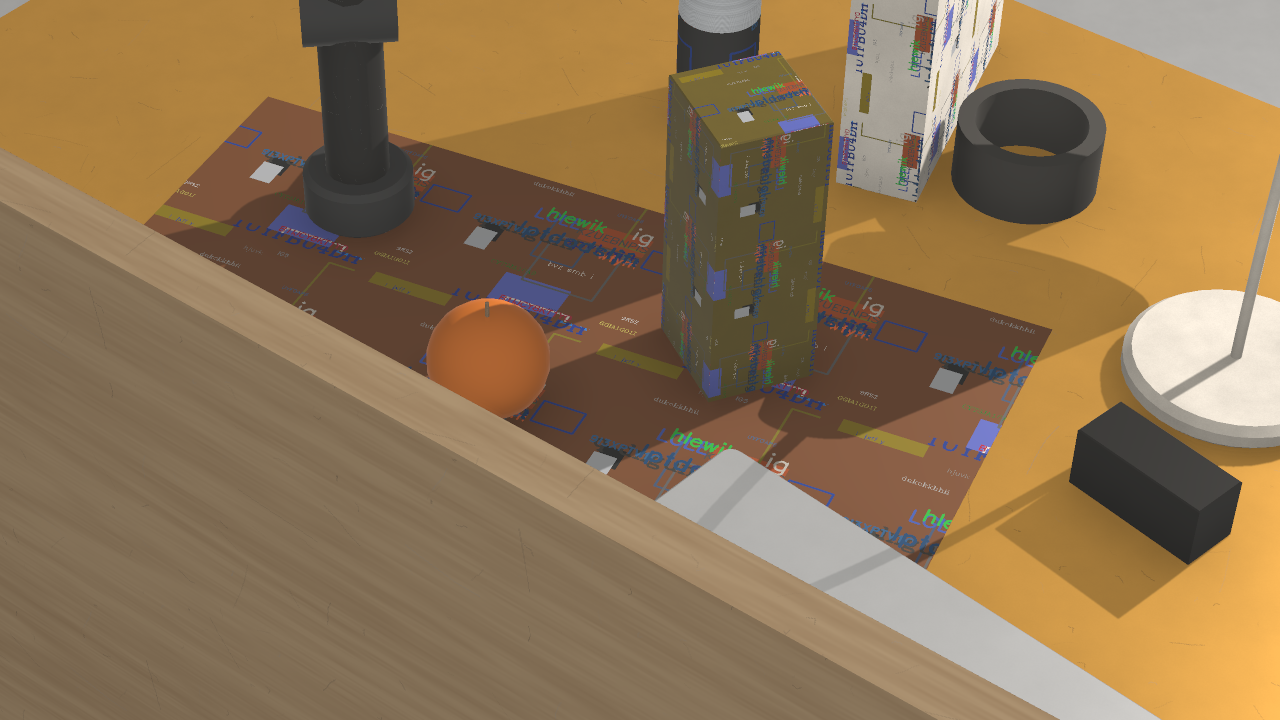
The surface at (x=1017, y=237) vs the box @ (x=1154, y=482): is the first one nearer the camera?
nope
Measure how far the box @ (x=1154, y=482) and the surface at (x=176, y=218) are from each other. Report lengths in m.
0.66
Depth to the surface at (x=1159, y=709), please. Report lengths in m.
1.44
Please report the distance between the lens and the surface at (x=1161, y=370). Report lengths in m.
1.63
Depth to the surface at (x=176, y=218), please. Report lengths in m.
1.75
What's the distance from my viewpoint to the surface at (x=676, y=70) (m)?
1.83
